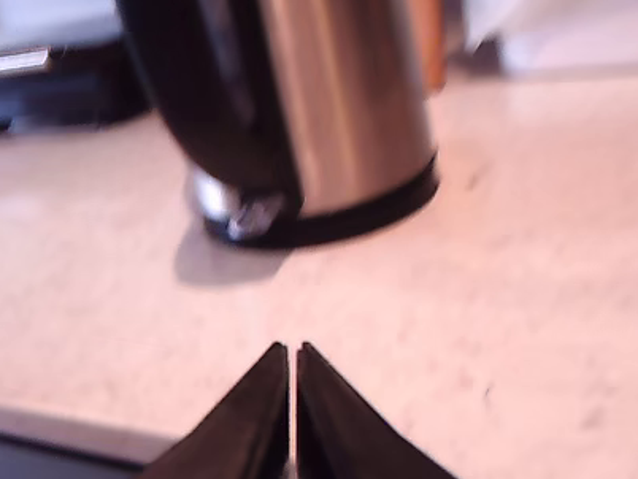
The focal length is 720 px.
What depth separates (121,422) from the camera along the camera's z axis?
0.293 metres

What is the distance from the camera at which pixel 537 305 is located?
317 mm

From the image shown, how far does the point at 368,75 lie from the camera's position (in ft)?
1.237

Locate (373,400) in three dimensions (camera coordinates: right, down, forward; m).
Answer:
(0.021, 0.061, 0.277)

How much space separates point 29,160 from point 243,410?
702mm

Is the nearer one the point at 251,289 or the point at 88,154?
the point at 251,289

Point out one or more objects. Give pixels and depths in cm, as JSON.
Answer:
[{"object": "kettle", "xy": [318, 19], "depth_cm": 35.3}]

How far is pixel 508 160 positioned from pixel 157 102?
263 millimetres

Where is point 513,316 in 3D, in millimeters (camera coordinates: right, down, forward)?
(82, 32, 312)

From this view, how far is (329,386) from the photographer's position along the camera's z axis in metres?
0.112

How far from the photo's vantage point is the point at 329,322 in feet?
1.096

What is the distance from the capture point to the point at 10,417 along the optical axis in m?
0.315

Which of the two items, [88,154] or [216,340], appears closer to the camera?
[216,340]

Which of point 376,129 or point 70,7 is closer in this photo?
point 376,129

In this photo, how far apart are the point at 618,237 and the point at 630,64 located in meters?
0.299

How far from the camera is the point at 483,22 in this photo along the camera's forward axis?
2.051 ft

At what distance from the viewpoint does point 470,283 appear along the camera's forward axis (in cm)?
34.4

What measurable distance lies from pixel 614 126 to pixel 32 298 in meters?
0.394
